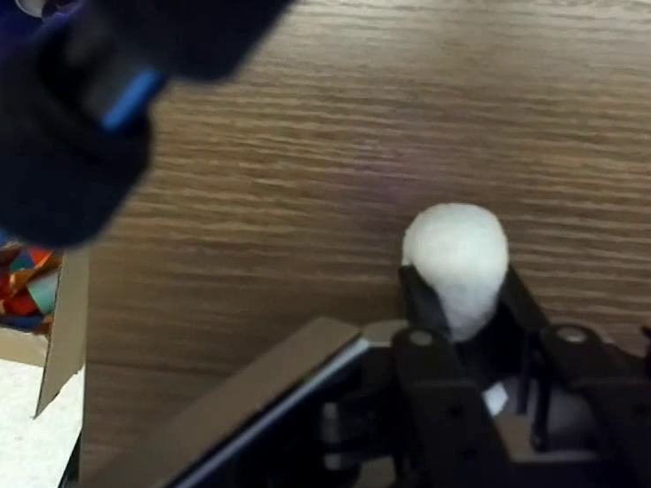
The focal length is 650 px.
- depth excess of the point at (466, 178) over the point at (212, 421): 0.075 metres
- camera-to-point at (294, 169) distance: 0.180 metres
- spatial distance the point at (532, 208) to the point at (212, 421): 0.112 metres
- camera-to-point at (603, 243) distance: 0.177 metres
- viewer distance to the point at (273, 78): 0.177 metres
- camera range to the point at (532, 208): 0.177 metres
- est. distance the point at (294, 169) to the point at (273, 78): 0.025 metres
